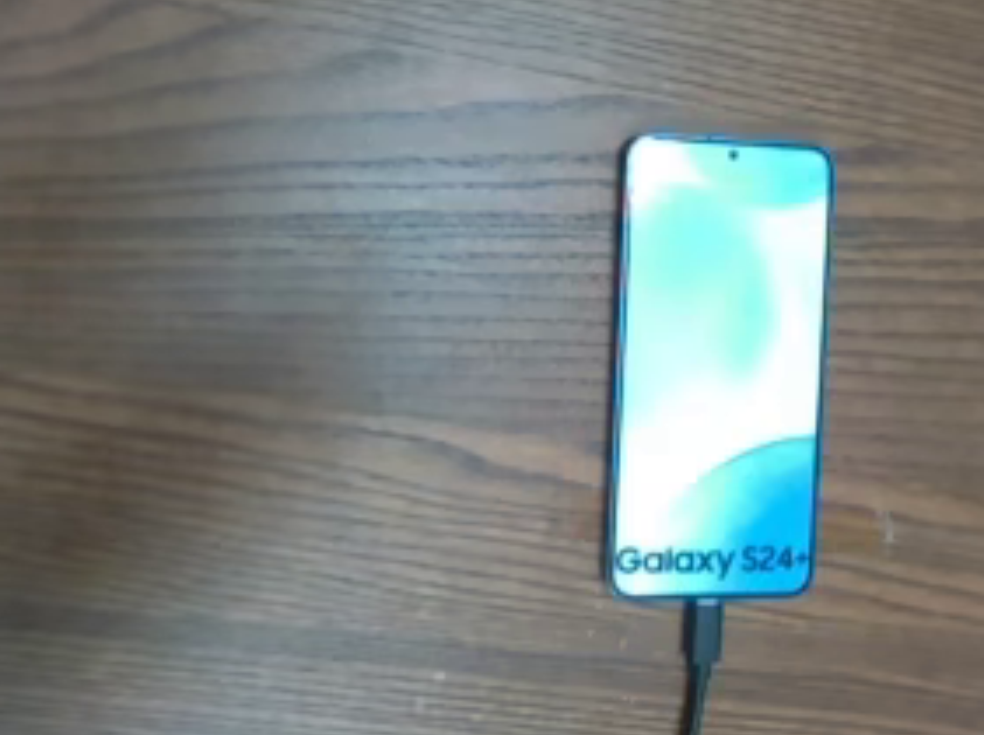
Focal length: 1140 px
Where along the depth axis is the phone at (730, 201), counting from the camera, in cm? 39 centimetres or so.
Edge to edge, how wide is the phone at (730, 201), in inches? I'd put it at 3 inches.
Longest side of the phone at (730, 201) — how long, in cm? It's about 16 centimetres long.
